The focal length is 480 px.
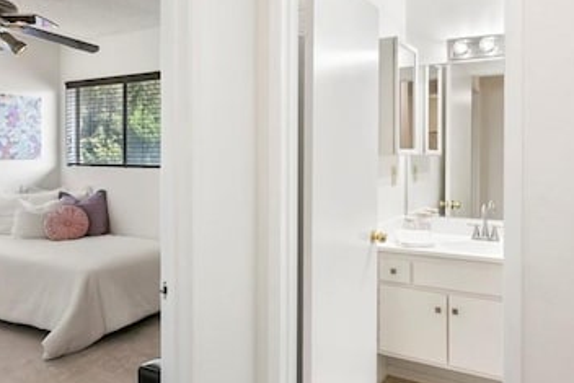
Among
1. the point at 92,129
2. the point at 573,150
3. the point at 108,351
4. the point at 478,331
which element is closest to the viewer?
the point at 573,150

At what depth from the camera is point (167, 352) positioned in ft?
4.90

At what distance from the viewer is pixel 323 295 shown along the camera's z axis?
1869 millimetres

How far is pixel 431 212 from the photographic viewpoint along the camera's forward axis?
3031 millimetres

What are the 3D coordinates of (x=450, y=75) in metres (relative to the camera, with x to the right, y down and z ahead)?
(1.03, -0.73, 2.94)

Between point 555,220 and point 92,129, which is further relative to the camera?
point 92,129

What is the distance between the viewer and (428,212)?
302 cm

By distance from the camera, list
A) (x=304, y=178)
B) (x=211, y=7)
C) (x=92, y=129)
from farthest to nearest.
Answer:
(x=92, y=129), (x=304, y=178), (x=211, y=7)

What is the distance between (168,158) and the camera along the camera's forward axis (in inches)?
57.1

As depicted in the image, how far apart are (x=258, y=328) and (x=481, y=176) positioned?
68.8 inches

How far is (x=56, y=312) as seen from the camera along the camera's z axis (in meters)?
3.55

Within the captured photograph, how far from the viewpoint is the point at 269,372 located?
66.3 inches

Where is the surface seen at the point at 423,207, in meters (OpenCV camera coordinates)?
(0.87, 0.10, 3.07)

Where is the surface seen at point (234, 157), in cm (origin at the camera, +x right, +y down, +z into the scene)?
(-17, -12, 159)

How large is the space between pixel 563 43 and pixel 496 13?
1.74 metres

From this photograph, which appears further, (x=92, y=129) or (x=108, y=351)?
(x=92, y=129)

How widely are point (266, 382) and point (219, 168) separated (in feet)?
2.46

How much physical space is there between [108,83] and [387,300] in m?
3.70

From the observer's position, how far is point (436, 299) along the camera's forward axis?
8.22ft

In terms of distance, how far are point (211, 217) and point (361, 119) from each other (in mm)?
948

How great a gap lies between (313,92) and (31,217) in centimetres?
358

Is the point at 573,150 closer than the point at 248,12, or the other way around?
the point at 573,150

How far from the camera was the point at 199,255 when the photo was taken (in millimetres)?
1468
